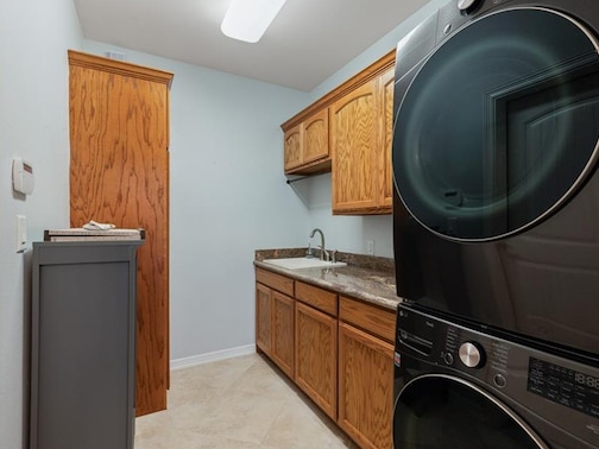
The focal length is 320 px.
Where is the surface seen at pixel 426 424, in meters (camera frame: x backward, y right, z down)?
(-0.90, 0.37, 0.57)

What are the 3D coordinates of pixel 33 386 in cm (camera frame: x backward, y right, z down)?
(-120, -94, 58)

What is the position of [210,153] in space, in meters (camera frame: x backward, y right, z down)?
(-2.88, -0.77, -0.63)

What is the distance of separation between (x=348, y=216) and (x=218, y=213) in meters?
1.17

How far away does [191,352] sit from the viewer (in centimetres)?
279

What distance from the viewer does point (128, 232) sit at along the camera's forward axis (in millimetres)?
1500

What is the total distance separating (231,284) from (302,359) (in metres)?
1.07

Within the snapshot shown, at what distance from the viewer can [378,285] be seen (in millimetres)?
1704

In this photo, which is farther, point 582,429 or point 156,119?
point 156,119

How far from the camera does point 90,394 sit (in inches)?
50.5

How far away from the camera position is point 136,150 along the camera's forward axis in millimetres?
2033

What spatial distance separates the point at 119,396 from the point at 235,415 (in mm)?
957

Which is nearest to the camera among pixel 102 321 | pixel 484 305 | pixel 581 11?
pixel 581 11

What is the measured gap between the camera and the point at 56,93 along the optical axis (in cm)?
165

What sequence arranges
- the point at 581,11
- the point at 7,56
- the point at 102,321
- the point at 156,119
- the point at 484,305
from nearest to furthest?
the point at 581,11
the point at 484,305
the point at 7,56
the point at 102,321
the point at 156,119

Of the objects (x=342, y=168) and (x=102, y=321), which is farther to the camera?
(x=342, y=168)

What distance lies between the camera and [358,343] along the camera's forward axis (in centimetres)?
161

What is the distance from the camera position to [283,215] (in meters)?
3.19

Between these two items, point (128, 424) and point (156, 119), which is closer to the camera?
point (128, 424)

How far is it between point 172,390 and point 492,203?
2489 millimetres

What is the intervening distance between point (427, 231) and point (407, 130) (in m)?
0.32

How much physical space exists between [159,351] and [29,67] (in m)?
1.64

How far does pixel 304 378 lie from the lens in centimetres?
214
